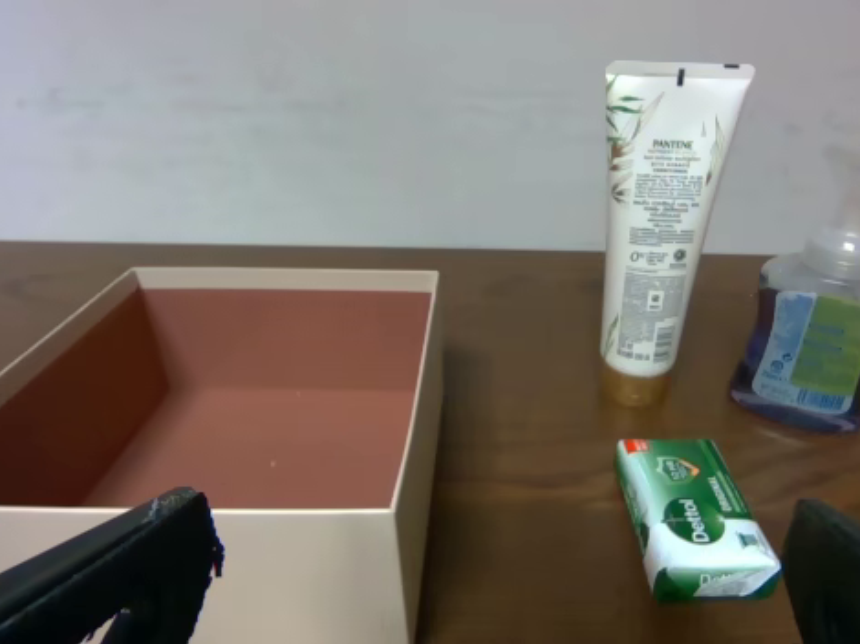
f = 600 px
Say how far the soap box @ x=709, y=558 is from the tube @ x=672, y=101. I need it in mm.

230 mm

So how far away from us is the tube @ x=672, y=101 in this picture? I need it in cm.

31.6 cm

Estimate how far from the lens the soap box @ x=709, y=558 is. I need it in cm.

26.2 cm

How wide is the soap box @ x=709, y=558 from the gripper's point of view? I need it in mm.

56 mm

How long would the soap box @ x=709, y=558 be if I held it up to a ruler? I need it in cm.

8.3 cm

